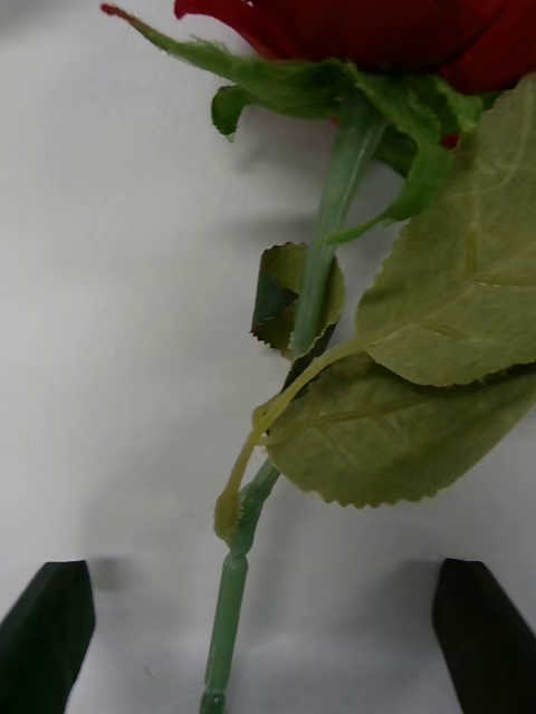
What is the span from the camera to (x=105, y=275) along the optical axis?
4.34 inches

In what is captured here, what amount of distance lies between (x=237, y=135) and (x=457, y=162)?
0.185ft

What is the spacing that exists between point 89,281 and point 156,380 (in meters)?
0.031

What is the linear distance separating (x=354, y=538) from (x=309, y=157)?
0.093 metres

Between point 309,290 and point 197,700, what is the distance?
0.346 feet

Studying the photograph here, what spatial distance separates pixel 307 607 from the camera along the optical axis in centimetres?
10.7

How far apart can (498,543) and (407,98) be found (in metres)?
0.098

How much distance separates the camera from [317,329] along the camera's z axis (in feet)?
0.288

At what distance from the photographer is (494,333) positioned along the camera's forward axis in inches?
2.50

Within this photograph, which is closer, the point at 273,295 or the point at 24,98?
the point at 273,295

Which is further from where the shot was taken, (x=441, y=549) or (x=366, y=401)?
(x=441, y=549)

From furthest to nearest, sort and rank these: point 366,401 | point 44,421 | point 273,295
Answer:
point 44,421, point 273,295, point 366,401

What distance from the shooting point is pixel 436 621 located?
104 millimetres

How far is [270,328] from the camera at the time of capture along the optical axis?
95 millimetres

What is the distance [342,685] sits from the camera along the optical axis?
0.106 m

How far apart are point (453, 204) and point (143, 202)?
0.240 ft

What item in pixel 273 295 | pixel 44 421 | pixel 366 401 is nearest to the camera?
pixel 366 401

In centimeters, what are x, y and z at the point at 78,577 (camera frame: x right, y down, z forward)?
(-4.4, 5.2, 10.2)

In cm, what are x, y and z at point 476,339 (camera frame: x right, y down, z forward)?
(3.1, -0.3, 6.4)

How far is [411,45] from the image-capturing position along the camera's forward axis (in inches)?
2.58

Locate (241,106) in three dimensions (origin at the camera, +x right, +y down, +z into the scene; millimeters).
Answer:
(-6, -58, 101)

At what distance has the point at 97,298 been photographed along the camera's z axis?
0.111 m
